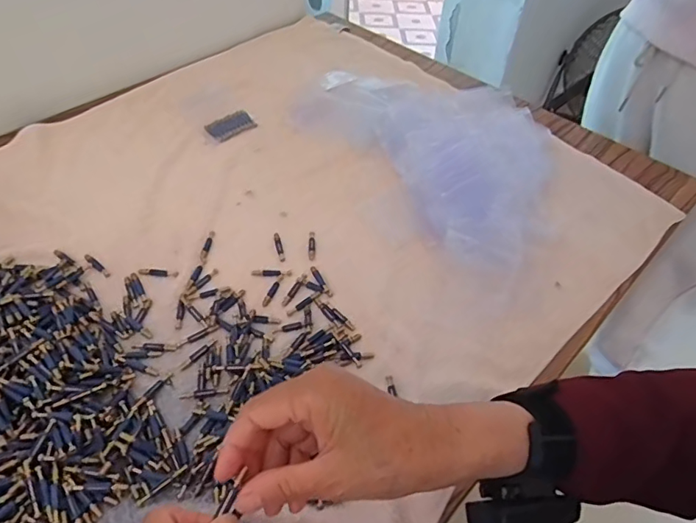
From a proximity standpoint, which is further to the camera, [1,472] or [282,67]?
[282,67]

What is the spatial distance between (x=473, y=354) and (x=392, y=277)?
0.11m

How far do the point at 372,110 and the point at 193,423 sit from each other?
0.47 meters

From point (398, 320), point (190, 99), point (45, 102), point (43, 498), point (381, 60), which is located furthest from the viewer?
point (381, 60)

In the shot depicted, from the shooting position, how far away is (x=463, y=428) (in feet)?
0.93

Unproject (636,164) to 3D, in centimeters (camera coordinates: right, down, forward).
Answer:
(37.6, -12.6, 66.9)

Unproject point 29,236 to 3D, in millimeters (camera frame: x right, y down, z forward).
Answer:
(-335, -26, 541)

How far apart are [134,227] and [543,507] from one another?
464 mm

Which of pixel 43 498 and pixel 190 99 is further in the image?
pixel 190 99

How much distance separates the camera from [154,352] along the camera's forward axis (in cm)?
45.2

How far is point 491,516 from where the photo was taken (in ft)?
0.97

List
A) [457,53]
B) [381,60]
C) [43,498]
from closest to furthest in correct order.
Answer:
1. [43,498]
2. [381,60]
3. [457,53]

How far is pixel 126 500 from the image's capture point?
369mm

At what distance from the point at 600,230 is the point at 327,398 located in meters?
0.44

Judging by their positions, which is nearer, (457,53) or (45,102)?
(45,102)

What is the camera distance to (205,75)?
74.2 cm

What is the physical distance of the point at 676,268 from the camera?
0.82 meters

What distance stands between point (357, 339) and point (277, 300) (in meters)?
0.09

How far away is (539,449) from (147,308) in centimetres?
36.2

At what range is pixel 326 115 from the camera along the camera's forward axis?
2.295 feet

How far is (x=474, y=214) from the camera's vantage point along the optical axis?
0.53m

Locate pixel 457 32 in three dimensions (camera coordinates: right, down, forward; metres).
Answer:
(0.354, -0.737, 1.650)

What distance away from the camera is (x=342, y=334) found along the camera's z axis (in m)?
0.47
